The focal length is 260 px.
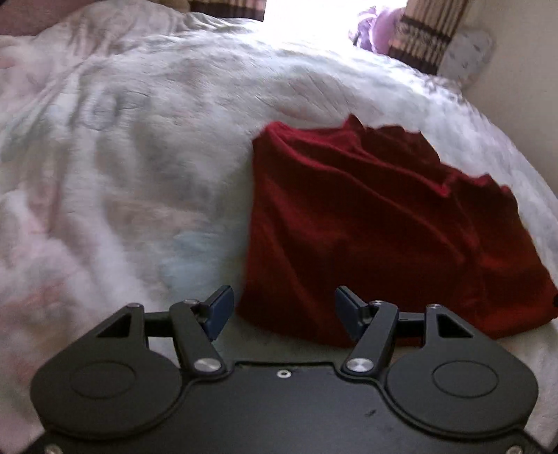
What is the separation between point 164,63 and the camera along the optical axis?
1.468 ft

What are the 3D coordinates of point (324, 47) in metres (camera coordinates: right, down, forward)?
(0.158, -0.696, 0.805)

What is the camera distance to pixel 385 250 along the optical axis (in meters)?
0.196

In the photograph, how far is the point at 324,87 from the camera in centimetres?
45.9

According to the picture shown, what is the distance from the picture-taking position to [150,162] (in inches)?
9.74

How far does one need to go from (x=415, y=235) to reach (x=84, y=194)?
1.036 ft

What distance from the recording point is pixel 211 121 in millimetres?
313

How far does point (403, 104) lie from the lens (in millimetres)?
532

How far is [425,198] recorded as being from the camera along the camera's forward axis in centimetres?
24.2

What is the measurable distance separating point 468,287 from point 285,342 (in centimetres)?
17.1

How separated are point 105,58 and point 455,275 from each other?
2.947 feet

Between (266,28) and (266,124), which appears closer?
(266,124)

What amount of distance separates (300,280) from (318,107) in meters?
0.328

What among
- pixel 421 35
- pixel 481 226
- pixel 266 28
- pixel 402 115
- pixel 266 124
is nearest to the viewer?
pixel 481 226

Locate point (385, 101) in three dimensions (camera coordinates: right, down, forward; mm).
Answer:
(232, -291, 506)

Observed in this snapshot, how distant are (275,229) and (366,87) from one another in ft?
1.725

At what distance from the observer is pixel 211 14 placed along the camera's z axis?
46.56 inches

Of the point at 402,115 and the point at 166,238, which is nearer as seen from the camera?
the point at 166,238

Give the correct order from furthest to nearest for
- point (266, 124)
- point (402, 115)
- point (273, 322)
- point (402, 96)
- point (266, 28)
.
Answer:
point (266, 28) > point (402, 96) > point (402, 115) > point (266, 124) > point (273, 322)

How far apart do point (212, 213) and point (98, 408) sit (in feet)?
0.655

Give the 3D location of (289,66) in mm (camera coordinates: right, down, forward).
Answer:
(14, -376, 514)

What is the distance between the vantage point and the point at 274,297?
0.170 m

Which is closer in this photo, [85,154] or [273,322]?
[273,322]
